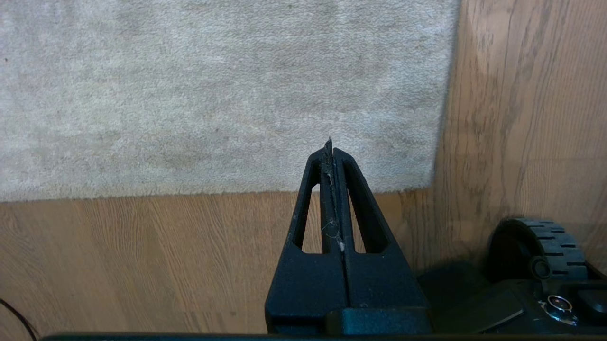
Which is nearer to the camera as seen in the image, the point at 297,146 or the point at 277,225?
the point at 297,146

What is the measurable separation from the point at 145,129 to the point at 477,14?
505 mm

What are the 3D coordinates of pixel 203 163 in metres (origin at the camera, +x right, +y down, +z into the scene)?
(-0.162, -0.017, 0.497)

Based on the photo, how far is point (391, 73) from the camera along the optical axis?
43.0 cm

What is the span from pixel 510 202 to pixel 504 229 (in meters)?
0.049

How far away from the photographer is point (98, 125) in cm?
48.0

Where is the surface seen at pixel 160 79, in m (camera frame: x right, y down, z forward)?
(-0.209, -0.137, 0.445)

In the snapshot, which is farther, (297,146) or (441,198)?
(441,198)

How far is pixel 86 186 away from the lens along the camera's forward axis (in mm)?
531

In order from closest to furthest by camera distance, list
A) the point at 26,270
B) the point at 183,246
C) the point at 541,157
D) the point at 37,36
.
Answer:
the point at 37,36 → the point at 541,157 → the point at 183,246 → the point at 26,270

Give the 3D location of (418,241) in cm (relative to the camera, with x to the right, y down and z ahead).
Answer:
(21.1, 12.4, 55.6)

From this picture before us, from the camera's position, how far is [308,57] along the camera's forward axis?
42.6cm

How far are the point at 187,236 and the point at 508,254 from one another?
55.9 cm

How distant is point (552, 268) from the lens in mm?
404

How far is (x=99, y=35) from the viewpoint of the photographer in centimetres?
42.3

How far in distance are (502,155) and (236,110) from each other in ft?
1.394

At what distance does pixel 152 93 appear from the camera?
17.84 inches

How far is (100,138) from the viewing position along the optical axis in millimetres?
489

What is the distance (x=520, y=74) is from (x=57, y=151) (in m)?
0.733

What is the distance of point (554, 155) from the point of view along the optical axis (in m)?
0.477

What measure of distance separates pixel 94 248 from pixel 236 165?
36.9 cm

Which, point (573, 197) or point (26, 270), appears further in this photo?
point (26, 270)

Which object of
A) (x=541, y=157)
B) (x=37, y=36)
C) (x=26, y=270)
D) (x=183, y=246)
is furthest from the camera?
(x=26, y=270)
